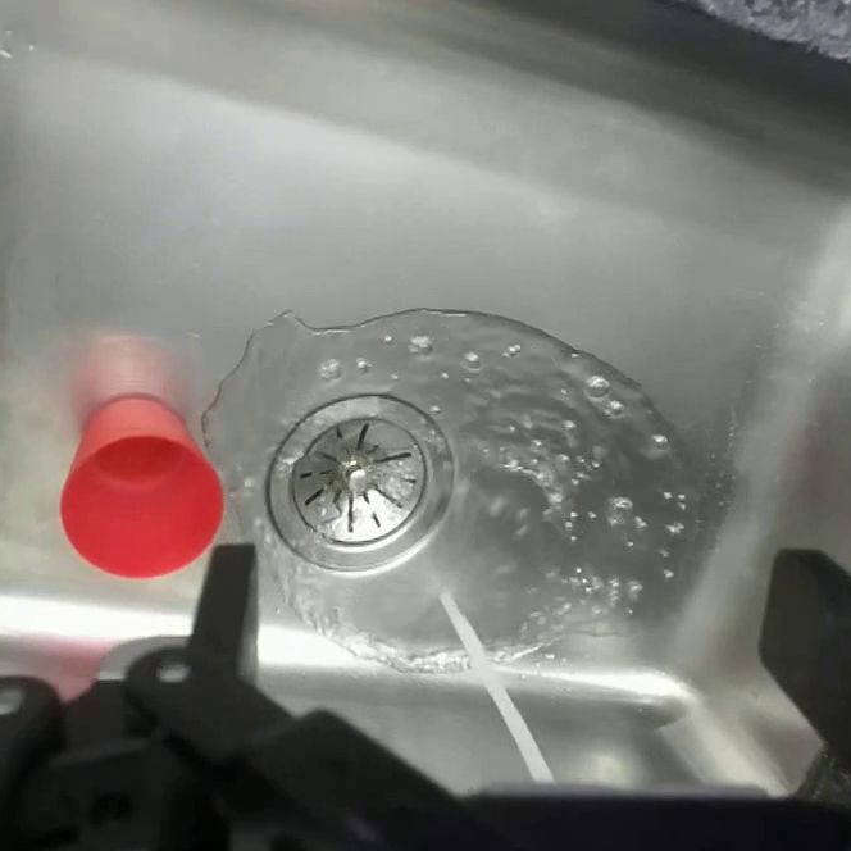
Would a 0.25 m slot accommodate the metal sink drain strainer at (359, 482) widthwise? yes
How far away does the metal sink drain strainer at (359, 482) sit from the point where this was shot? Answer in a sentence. Along the camera's viewing axis, the metal sink drain strainer at (359, 482) is 0.557 m out.
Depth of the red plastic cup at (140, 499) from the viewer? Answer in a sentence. Along the camera's viewing axis, the red plastic cup at (140, 499) is 0.515 m out.
